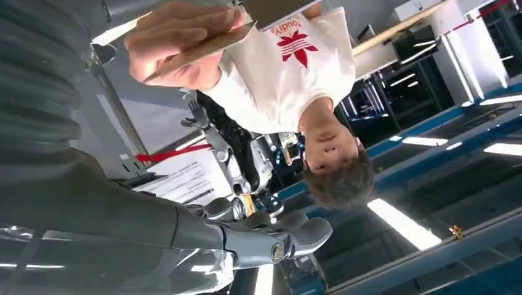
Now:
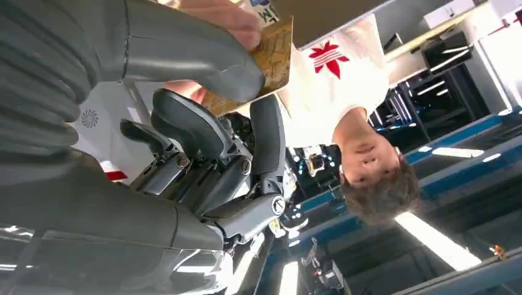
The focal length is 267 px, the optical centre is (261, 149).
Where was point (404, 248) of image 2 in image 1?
[375, 231]
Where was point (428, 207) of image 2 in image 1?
[398, 193]
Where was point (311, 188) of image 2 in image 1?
[288, 178]
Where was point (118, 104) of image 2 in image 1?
[89, 92]
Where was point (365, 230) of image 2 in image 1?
[339, 215]
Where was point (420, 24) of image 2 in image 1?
[391, 17]
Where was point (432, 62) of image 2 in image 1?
[402, 54]
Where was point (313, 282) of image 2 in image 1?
[289, 266]
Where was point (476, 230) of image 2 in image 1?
[438, 213]
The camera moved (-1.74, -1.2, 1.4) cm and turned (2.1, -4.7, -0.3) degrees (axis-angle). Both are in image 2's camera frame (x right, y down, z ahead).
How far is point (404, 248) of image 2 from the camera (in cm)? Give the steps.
Match in image 1: (375, 231)
Lens distortion: small
Corrected for the turn = (375, 231) rotated by (-2.1, 4.7, 0.3) degrees = (403, 246)
Parallax in y = 246 - 248 = -2 px, too small to triangulate
Depth by eye ≈ 326.9 cm
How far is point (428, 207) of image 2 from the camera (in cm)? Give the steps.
Match in image 1: (398, 193)
Lens distortion: small
Corrected for the turn = (398, 193) rotated by (-2.1, 4.7, 0.3) degrees = (428, 206)
Parallax in y = 206 - 207 = -1 px, too small to triangulate
Depth by eye ≈ 367.0 cm
